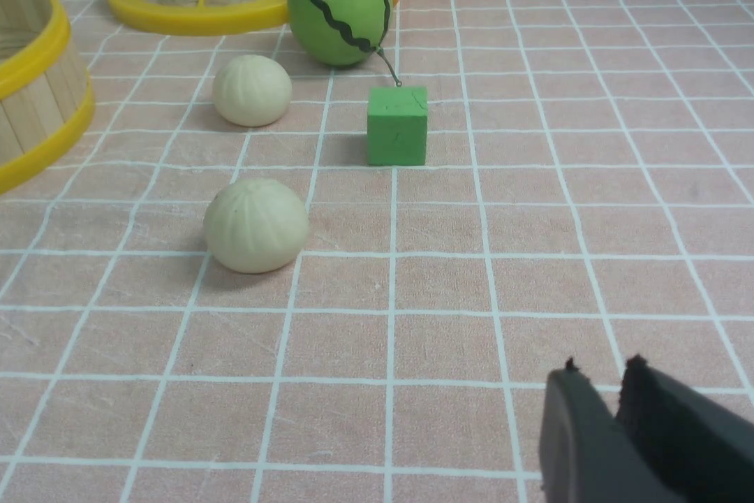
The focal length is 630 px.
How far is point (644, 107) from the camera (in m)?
0.434
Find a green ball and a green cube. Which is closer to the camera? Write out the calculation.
Green ball: pixel (340, 26), depth ~ 45.0 cm
Green cube: pixel (398, 103), depth ~ 38.6 cm
Depths: 38.6 < 45.0
Closer to the camera: green cube
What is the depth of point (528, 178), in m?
0.382
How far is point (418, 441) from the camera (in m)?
0.255
